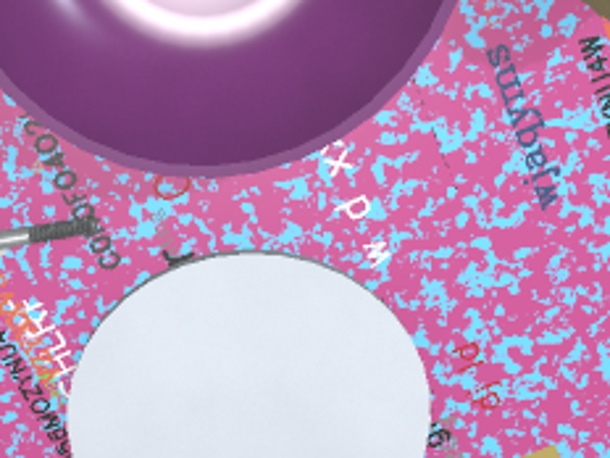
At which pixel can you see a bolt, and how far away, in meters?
(17, 238), 0.224 meters

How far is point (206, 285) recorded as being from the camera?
23.9 cm

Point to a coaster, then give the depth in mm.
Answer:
(248,411), 252 mm

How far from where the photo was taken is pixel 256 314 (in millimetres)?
243

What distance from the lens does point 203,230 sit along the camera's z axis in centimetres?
23.8

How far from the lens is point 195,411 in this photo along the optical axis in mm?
250

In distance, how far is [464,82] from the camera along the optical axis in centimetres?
23.4

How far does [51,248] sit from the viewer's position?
235 millimetres
